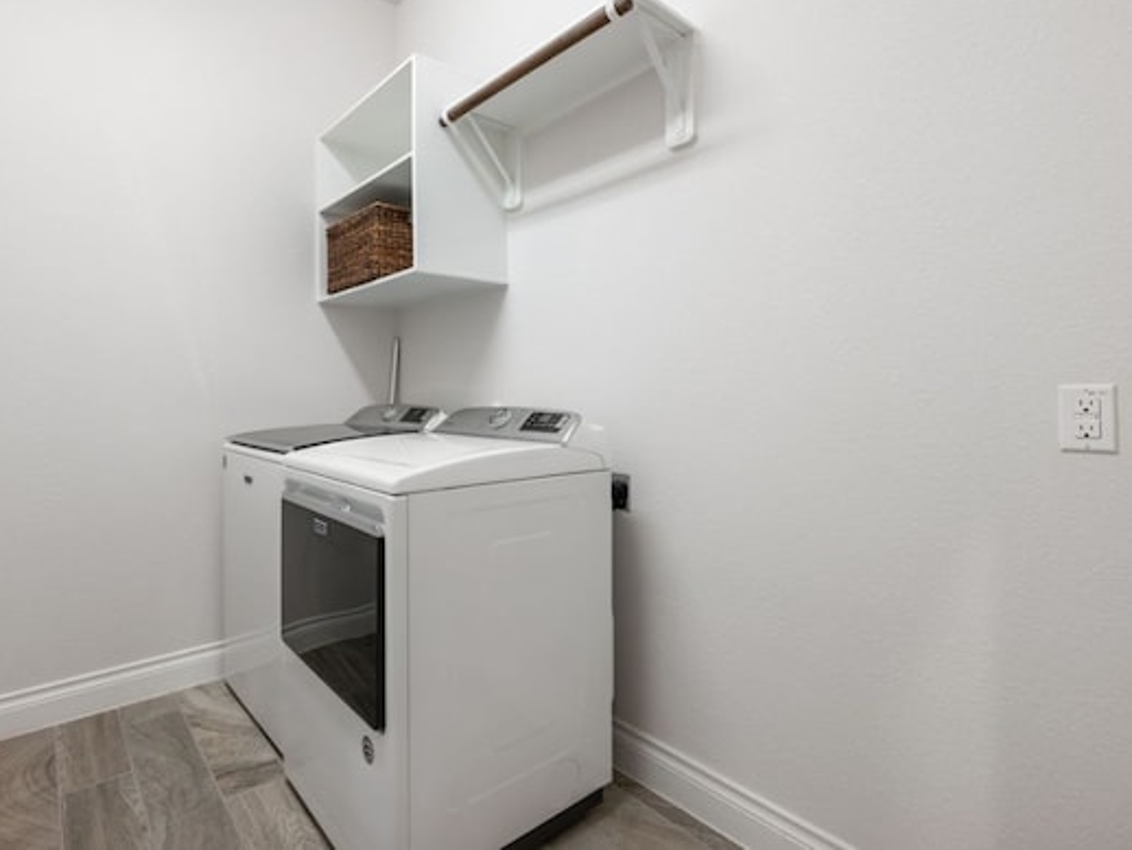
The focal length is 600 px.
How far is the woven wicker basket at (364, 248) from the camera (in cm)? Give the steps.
Edges: (408, 208), (328, 294)
Physical size ≈ 39.5 cm
Apparent size = √((408 - 328)² + (294 - 208)²) = 117 px
Distance = focal length · physical size / apparent size = 600 · 39.5 / 117 = 202.6 cm
